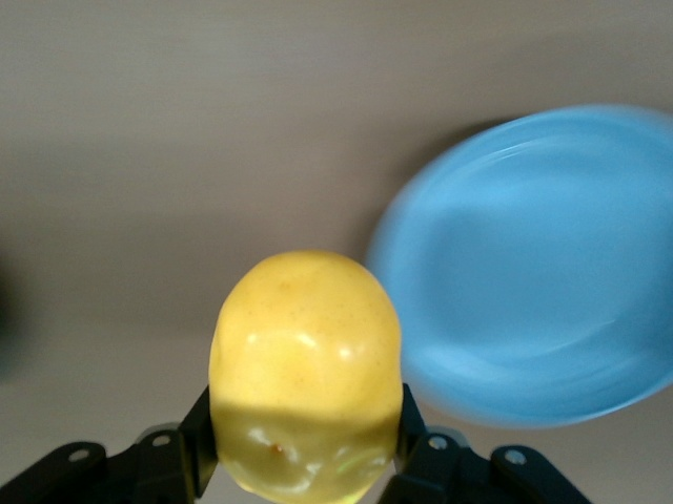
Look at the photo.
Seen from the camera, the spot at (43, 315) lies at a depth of 31.5 cm.
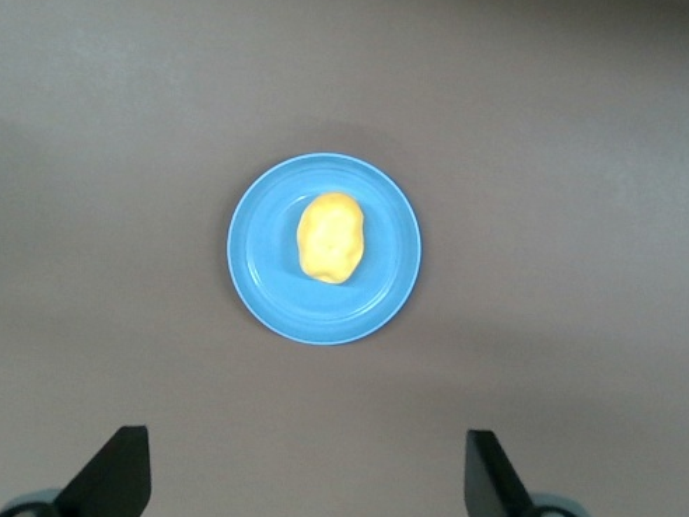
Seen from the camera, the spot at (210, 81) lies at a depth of 56.1 cm.
